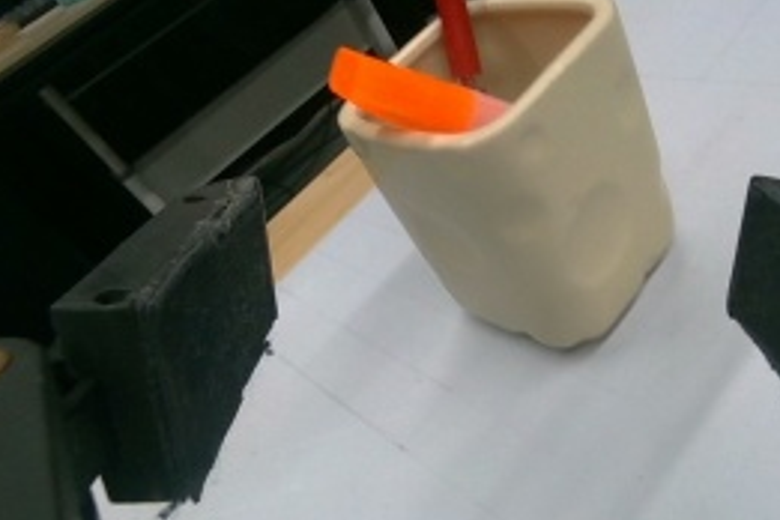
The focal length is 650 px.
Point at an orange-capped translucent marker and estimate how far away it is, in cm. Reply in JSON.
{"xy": [410, 100], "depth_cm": 19.1}
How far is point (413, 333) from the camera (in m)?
0.298
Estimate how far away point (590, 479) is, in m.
0.215
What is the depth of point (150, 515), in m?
0.285
